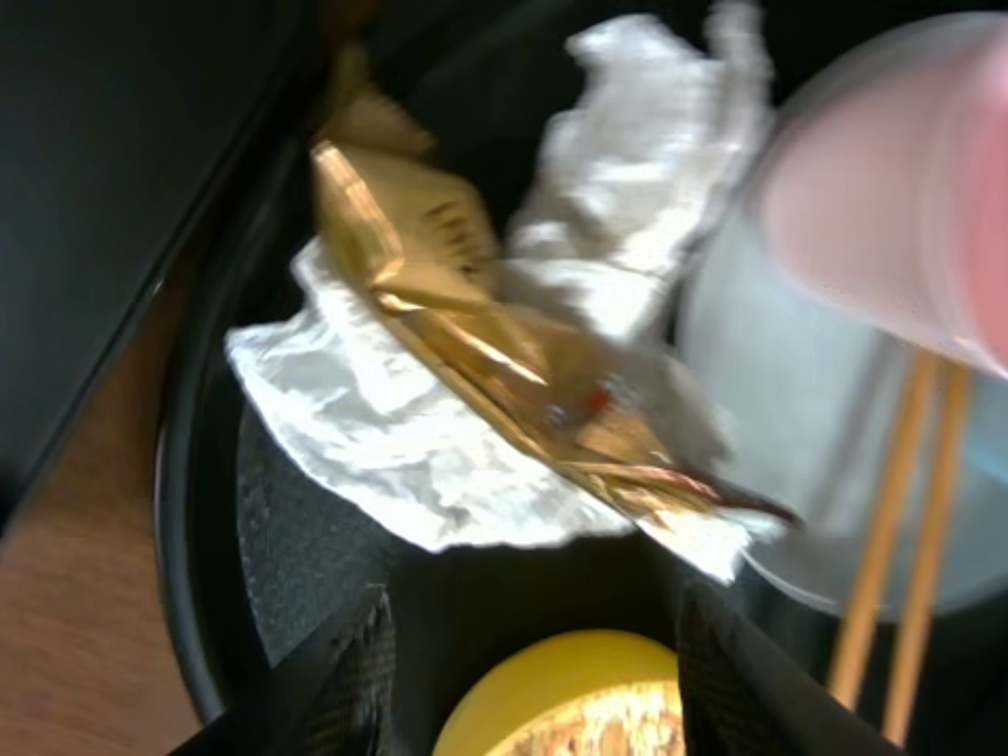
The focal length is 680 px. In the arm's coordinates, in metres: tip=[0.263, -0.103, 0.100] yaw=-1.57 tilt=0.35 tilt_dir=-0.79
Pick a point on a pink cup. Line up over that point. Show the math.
Pink cup: pixel (990, 179)
Going straight down, the gripper lands at: (453, 435)
Gap right in the image ~ 0.093 m
Gap up in the image ~ 0.064 m
Image right, in the arm's axes = (cos(yaw), sin(yaw)) = (cos(-1.57), sin(-1.57)) = (0.001, -1.000)
Image up, in the arm's axes = (-sin(yaw), cos(yaw)) = (1.000, 0.001)
Move = gap right * image right + gap up * image up = 0.093 * (0.001, -1.000) + 0.064 * (1.000, 0.001) = (0.064, -0.093) m
Target = tip + move = (0.263, -0.103) + (0.064, -0.093) = (0.327, -0.196) m
Length of the move = sqrt(0.064**2 + (-0.093)**2) = 0.113 m
Lined up before moving (within 0.02 m)? 0.113 >= 0.02, so no
